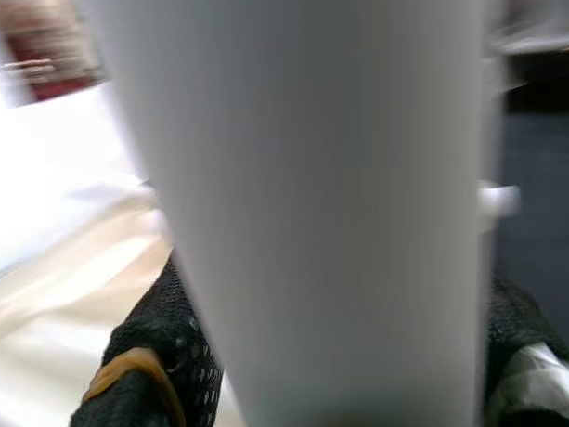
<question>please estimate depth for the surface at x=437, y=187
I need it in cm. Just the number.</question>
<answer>4.2</answer>
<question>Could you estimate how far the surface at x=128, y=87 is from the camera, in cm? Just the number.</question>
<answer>4.4</answer>
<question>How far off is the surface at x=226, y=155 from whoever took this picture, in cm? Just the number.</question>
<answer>4.2</answer>
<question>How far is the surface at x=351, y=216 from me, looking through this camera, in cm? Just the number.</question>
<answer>4.2</answer>
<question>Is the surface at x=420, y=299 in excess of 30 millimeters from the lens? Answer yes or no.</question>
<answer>yes</answer>
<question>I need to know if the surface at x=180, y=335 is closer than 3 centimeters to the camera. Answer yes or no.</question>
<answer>no</answer>
